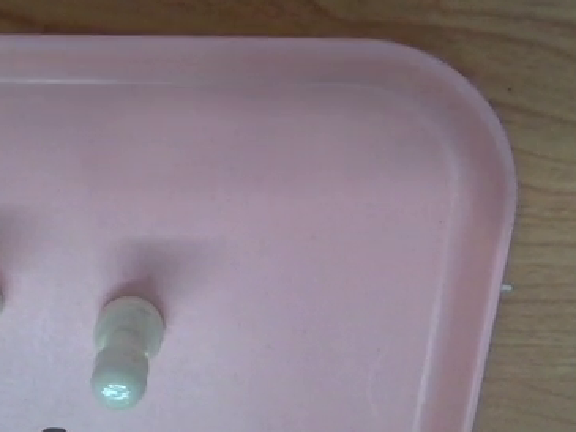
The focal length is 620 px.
depth of point (3, 210): 13.0 cm.
point (442, 196) ↔ point (76, 189) distance: 8.0 cm.
point (311, 142) camera distance: 13.3 cm.
Euclidean distance point (3, 210) to point (22, 68): 3.1 cm.
point (73, 342) / point (311, 142) distance: 7.3 cm.
depth of point (73, 342): 14.2 cm.
sensor-to-point (486, 191) distance: 13.4 cm.
